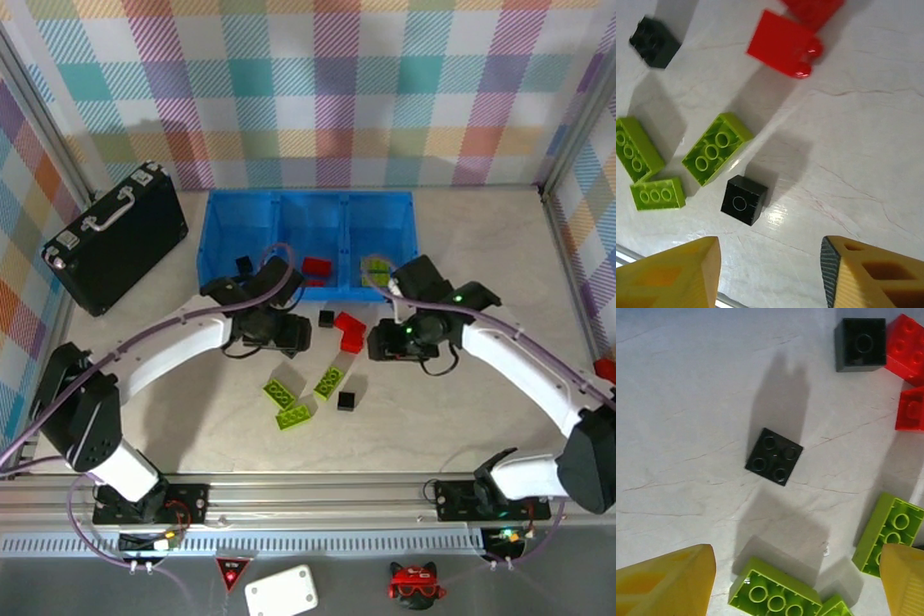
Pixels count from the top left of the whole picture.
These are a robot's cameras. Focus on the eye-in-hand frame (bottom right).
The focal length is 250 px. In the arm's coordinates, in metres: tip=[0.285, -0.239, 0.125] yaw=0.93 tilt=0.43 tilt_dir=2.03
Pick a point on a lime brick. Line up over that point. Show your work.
Lime brick: pixel (773, 593)
Spot straight below the gripper: (768, 498)
Offset right in the picture ≈ 0.000 m
Offset up in the picture ≈ -0.067 m
Picture right, in the arm's axes = (cos(yaw), sin(yaw)) = (cos(0.93), sin(0.93)) = (0.598, 0.802)
Picture up, in the arm's axes = (-sin(yaw), cos(yaw)) = (-0.802, 0.598)
Move = offset right × picture right + offset up × picture up = 0.000 × (0.598, 0.802) + (-0.067) × (-0.802, 0.598) = (0.054, -0.040) m
New position = tip + move = (0.285, -0.239) + (0.054, -0.040) = (0.339, -0.279) m
Distance to move = √(0.054² + (-0.040)²) = 0.067 m
Lined up already (within 0.02 m)? 0.067 ≥ 0.02, so no
